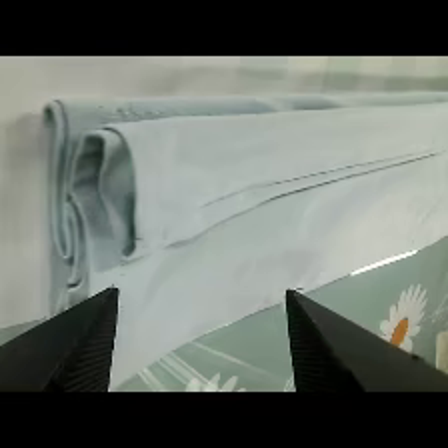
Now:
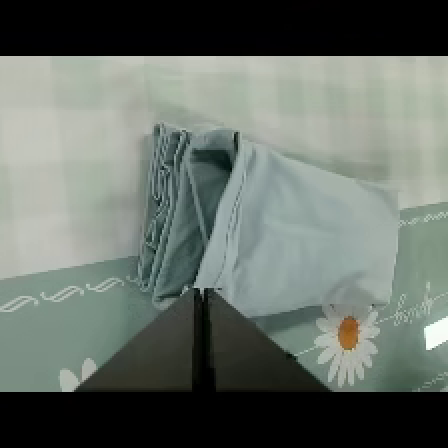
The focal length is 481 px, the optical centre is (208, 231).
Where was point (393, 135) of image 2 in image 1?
out of view
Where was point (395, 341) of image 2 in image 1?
[427, 338]
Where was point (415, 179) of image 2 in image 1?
out of view
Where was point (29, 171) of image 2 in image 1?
[191, 160]
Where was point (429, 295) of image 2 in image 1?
out of view
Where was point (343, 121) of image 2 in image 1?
out of view
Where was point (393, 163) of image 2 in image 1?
out of view
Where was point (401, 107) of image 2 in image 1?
out of view
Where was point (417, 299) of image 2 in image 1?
out of view
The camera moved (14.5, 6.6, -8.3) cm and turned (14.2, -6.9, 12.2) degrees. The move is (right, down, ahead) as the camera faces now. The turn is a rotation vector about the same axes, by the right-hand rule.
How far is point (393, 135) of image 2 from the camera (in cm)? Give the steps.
Same point in image 1: out of view, so can't triangulate
Depth by eye ~ 61.2 cm
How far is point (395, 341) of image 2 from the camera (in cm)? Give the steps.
Same point in image 1: (427, 338)
Lens distortion: small
With the camera's turn undone = (427, 338) rotated by (-14.2, 6.9, -12.2) degrees = (558, 420)
Shift in x = 558 - 395 = 163 px
Pixels from centre = 558 - 208 = 350 px
Depth = (focal length * move right - pixels from centre * move ahead) / shift = (481 * 14.5 - 350 * (-8.3)) / 163 = (6974.5 - (-2905)) / 163 = 9879.5 / 163 = 60.6 cm
